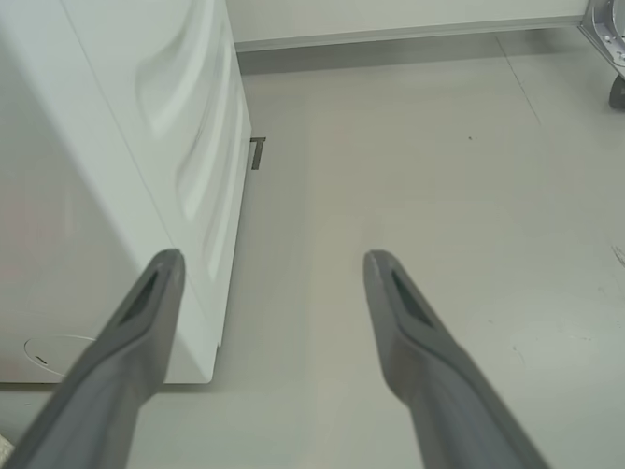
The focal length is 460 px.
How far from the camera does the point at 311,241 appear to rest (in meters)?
0.630

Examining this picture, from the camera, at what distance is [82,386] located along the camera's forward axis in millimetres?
68

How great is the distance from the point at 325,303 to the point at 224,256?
0.445 feet

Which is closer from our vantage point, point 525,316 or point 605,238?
point 525,316

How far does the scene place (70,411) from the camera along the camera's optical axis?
0.064m

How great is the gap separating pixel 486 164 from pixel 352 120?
0.230 metres

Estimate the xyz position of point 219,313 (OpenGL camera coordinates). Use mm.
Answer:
(-110, -88, -514)

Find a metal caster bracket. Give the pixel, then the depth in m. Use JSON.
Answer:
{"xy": [619, 64], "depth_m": 0.760}

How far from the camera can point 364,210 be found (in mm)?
664

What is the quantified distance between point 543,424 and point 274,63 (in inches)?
31.66

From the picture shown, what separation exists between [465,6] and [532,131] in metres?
0.241

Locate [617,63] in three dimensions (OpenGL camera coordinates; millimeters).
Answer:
(459, 261, -765)

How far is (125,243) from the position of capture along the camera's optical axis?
0.293 metres

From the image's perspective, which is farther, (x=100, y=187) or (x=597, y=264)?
(x=597, y=264)

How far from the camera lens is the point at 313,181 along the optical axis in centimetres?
71.3

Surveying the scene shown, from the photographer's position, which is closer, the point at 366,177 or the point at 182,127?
the point at 182,127

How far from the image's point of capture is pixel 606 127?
0.752 metres

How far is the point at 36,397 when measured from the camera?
47.4 centimetres
